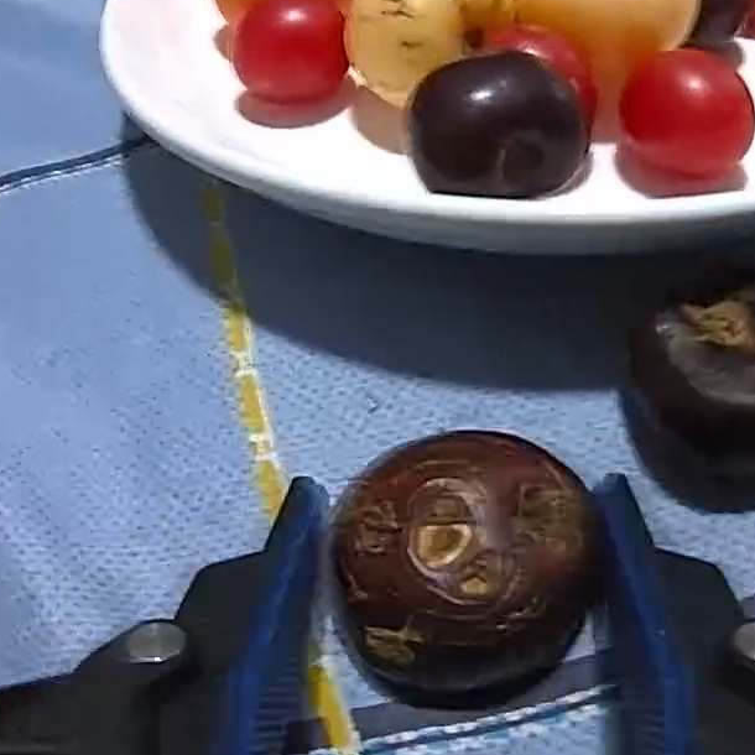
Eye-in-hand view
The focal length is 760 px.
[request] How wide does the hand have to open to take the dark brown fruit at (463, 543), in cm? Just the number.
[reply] 3.8
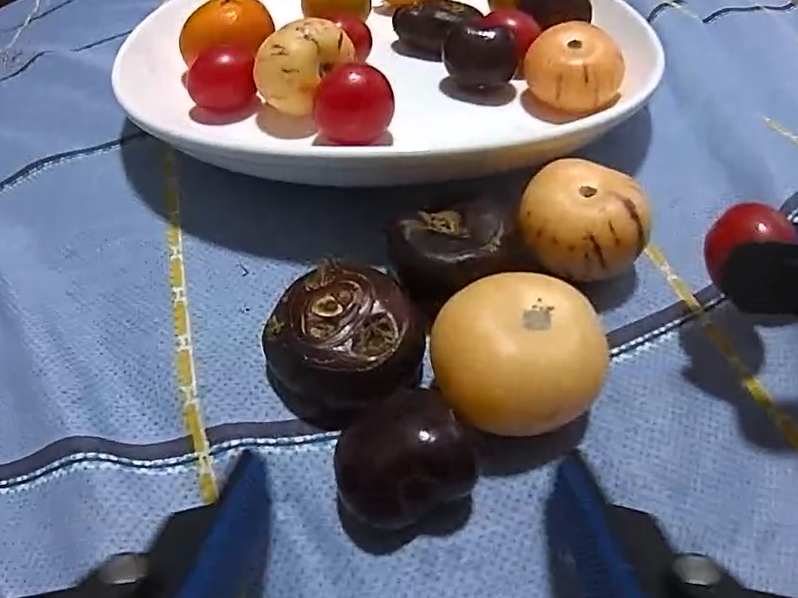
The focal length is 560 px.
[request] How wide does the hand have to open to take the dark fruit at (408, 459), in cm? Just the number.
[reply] 3.1
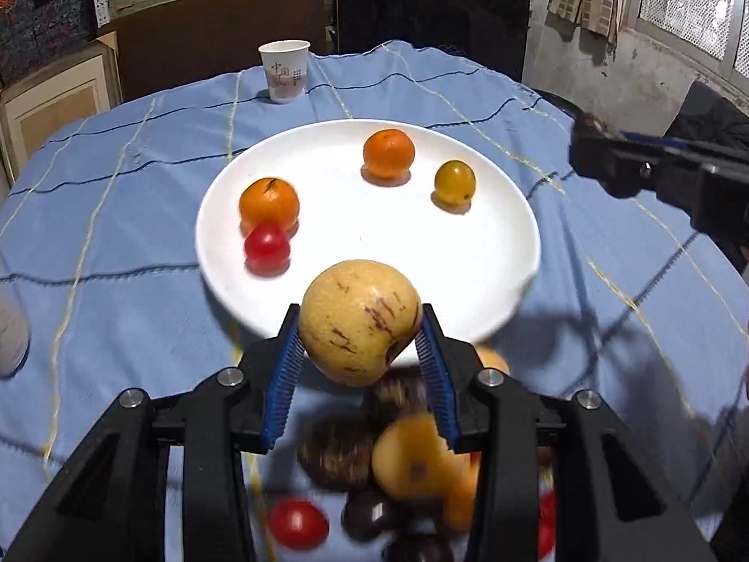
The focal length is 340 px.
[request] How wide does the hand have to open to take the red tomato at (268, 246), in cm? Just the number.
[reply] 3.0
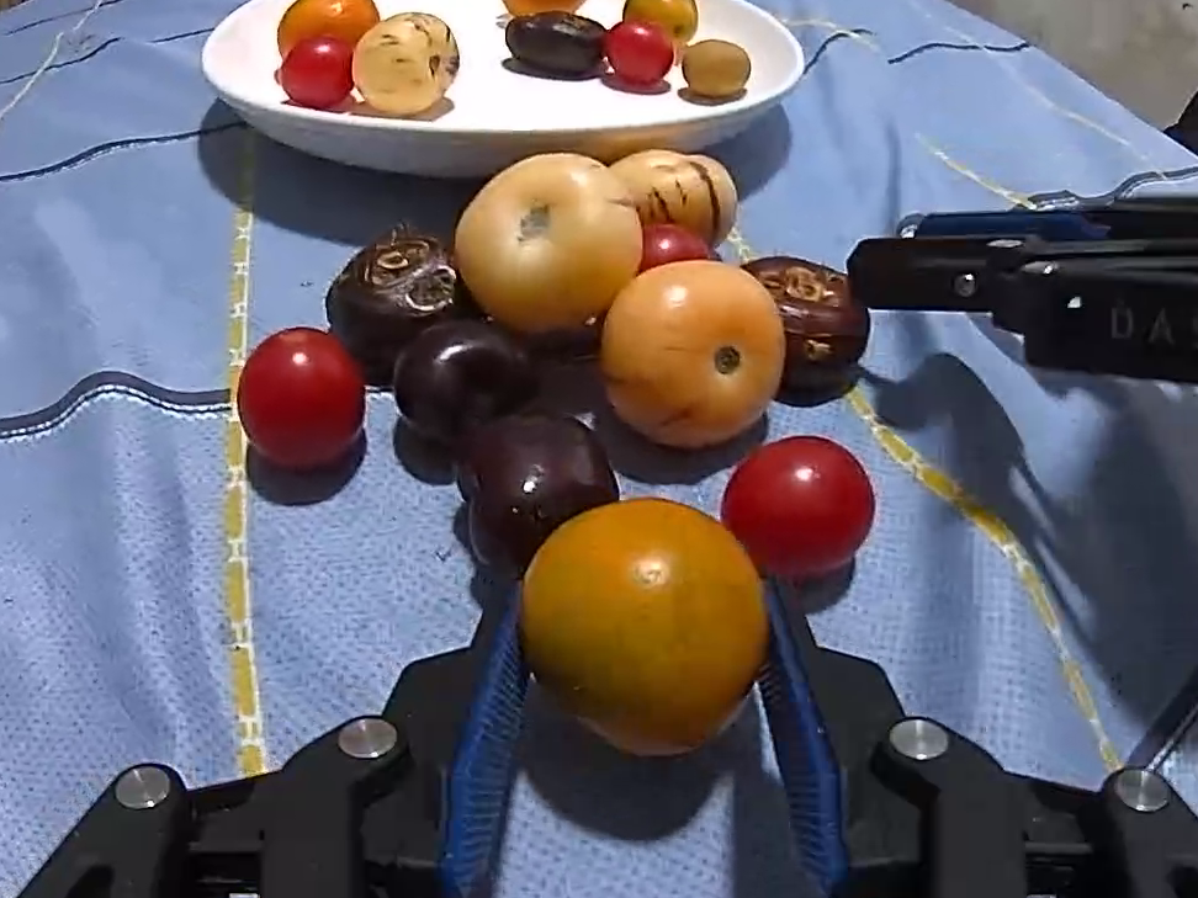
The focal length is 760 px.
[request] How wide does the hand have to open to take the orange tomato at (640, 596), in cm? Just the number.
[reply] 3.6
